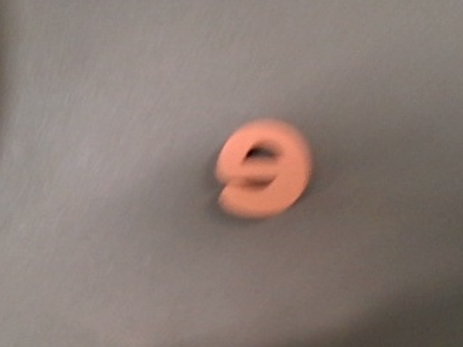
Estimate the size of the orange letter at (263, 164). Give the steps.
Real span ≈ 2.7 cm
Edges: (263, 121), (263, 217)
Span in the image = 217 - 121 = 96 px
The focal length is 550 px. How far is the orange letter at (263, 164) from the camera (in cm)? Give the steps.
Depth = focal length * real span / span in the image = 550 * 2.7 / 96 = 15.5 cm
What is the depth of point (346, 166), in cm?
16.1
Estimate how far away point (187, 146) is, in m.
0.165
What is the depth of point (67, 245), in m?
0.171
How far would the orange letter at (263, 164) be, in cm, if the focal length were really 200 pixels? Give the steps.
Depth = focal length * real span / span in the image = 200 * 2.7 / 96 = 5.6 cm
